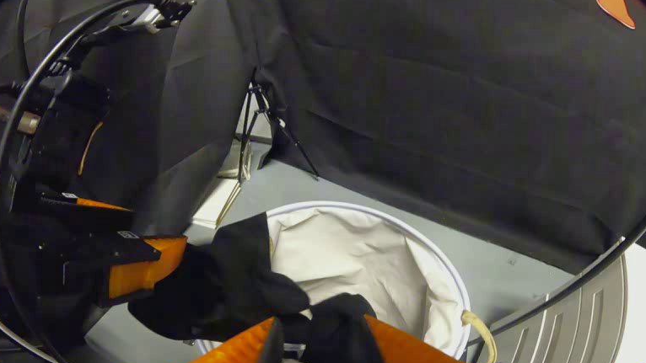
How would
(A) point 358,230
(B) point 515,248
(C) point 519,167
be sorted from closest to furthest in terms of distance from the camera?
1. (A) point 358,230
2. (C) point 519,167
3. (B) point 515,248

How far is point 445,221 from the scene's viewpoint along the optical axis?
0.97 m

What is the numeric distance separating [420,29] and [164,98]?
0.87 meters

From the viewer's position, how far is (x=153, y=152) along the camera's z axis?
0.93 metres

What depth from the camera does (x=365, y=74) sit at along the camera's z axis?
0.80m

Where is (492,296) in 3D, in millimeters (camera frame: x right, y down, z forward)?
(610, 451, 737)

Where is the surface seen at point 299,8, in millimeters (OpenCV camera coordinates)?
(-70, -652, 721)

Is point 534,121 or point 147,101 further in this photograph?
point 147,101

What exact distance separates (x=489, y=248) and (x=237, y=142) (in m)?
1.20

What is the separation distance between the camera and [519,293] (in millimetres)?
722

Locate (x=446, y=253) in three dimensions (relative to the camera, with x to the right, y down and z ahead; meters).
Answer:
(0.456, 0.295, 0.885)

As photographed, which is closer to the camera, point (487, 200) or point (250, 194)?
point (487, 200)

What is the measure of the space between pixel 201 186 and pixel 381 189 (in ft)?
2.57

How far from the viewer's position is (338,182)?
1.13 meters

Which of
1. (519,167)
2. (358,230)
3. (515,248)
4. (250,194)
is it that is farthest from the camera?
(250,194)

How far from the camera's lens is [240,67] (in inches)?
35.39

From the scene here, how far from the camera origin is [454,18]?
530 millimetres

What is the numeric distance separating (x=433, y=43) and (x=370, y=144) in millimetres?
479

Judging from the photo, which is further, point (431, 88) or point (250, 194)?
point (250, 194)

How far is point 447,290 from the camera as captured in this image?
0.36 meters

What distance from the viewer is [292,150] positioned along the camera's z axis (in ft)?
3.68

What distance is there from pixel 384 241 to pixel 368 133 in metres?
0.55

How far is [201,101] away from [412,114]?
2.462 feet
